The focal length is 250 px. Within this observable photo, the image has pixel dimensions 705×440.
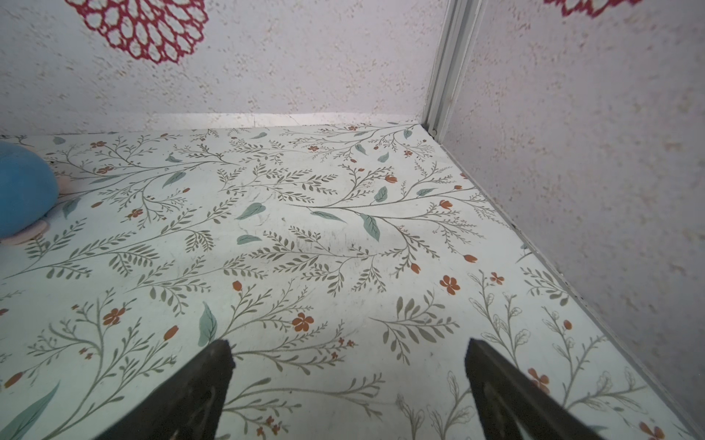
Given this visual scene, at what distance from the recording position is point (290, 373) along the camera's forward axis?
16.2cm

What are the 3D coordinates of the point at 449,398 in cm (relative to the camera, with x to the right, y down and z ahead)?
(6.4, 10.9, 15.7)

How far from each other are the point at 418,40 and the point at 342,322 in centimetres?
44.1

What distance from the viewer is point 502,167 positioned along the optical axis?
1.184 ft

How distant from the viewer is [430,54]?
437mm

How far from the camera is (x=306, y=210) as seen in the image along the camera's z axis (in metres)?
0.273

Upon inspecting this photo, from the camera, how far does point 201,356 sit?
0.081 m

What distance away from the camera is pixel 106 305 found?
0.615 ft

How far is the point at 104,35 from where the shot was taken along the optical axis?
34.3cm

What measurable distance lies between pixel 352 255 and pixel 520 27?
1.137 feet

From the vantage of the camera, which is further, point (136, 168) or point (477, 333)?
point (136, 168)

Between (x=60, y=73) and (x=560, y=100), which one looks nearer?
(x=560, y=100)

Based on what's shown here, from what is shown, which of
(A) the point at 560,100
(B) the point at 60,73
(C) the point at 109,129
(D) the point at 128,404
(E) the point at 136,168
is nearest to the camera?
(D) the point at 128,404

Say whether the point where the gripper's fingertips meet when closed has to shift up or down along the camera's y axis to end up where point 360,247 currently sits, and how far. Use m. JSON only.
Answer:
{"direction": "up", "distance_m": 0.022}

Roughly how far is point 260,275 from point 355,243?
9.2 cm

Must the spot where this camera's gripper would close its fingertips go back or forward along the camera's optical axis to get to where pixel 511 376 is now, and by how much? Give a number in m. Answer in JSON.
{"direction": "back", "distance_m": 0.022}

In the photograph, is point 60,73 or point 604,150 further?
point 60,73

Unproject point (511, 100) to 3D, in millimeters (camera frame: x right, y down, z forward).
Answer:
(221, -147, 336)

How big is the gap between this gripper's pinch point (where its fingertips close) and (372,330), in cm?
9.6

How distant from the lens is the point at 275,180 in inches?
12.17

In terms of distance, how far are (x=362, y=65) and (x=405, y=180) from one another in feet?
0.762

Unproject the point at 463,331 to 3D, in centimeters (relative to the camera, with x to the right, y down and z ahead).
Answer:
(8.7, 8.2, 18.7)

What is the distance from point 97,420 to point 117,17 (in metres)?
0.444

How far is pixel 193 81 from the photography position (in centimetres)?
39.7

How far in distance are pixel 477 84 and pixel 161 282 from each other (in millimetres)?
475

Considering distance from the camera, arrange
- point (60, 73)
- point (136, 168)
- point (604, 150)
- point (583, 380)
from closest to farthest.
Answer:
1. point (583, 380)
2. point (604, 150)
3. point (136, 168)
4. point (60, 73)

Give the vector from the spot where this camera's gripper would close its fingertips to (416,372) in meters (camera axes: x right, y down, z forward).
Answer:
(0.045, 0.048, 0.071)
